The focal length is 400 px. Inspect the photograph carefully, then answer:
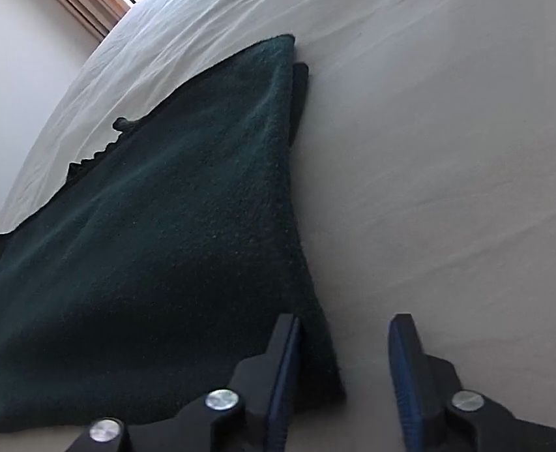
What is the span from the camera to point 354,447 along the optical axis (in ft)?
0.369

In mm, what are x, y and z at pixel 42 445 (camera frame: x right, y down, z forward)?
(-174, 150, 217)

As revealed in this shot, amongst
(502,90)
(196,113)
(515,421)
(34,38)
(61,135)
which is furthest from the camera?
(34,38)

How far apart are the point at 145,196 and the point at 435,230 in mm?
183

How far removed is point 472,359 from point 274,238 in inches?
3.48

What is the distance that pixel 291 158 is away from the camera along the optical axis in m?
0.208

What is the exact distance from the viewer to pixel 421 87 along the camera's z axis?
178mm

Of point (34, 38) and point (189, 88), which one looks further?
point (34, 38)

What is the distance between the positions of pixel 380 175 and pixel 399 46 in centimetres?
9.4

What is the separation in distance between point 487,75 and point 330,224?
0.100 meters

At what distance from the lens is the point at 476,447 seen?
0.060m

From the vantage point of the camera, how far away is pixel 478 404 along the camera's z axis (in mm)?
71

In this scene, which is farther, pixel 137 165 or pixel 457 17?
pixel 137 165

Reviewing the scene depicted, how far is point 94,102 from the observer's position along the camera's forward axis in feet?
1.922

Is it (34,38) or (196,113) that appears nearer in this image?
(196,113)

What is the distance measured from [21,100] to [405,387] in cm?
212.0

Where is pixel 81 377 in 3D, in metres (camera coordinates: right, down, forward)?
(-0.117, 0.085, 0.201)

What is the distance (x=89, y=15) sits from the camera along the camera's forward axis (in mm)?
2029

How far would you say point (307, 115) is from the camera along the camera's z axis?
22.0cm

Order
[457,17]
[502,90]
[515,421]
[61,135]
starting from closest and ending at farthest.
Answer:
[515,421] < [502,90] < [457,17] < [61,135]

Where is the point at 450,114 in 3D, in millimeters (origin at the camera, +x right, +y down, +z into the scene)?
(73, -49, 158)

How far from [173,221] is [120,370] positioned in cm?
8.3

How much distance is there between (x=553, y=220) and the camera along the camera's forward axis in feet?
0.356
